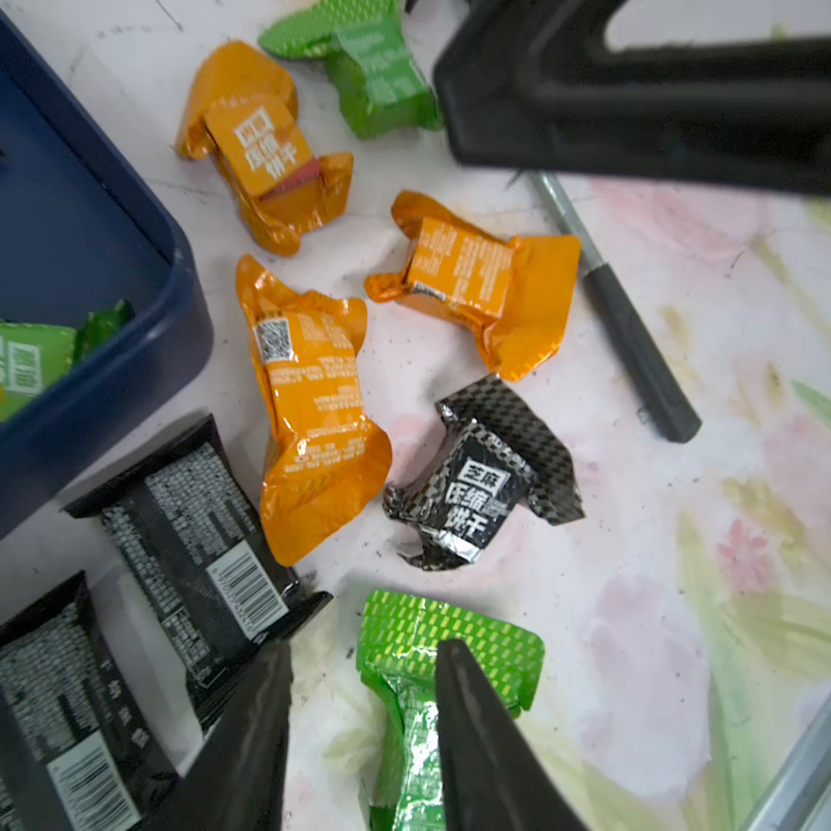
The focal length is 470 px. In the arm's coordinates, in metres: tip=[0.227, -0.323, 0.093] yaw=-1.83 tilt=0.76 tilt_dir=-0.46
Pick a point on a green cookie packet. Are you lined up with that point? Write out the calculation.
Green cookie packet: at (347, 32)
Where the gripper would land, going straight down: (325, 615)
Offset right in the picture ~ 0.003 m
Offset up in the picture ~ 0.222 m
Picture right, in the arm's axes = (cos(yaw), sin(yaw)) = (cos(-1.83), sin(-1.83)) = (-0.256, -0.967)
Picture up, in the arm's axes = (-sin(yaw), cos(yaw)) = (0.967, -0.256)
Move = offset right * picture right + offset up * picture up = 0.003 * (-0.256, -0.967) + 0.222 * (0.967, -0.256) = (0.214, -0.060) m
Target = tip + move = (0.227, -0.323) + (0.214, -0.060) = (0.441, -0.383) m
Length of the move = sqrt(0.214**2 + (-0.060)**2) = 0.222 m
Lined up (within 0.02 m)? 0.222 >= 0.02, so no
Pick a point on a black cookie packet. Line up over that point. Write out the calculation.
Black cookie packet: at (500, 462)
Where the gripper would land, going straight down: (325, 615)
Offset right in the picture ~ 0.061 m
Offset up in the picture ~ 0.049 m
Picture right, in the arm's axes = (cos(yaw), sin(yaw)) = (cos(-1.83), sin(-1.83)) = (-0.256, -0.967)
Picture up, in the arm's axes = (-sin(yaw), cos(yaw)) = (0.967, -0.256)
Move = offset right * picture right + offset up * picture up = 0.061 * (-0.256, -0.967) + 0.049 * (0.967, -0.256) = (0.032, -0.072) m
Target = tip + move = (0.227, -0.323) + (0.032, -0.072) = (0.259, -0.395) m
Length of the move = sqrt(0.032**2 + (-0.072)**2) = 0.079 m
Lined up before the move (within 0.02 m)? 0.079 >= 0.02, so no
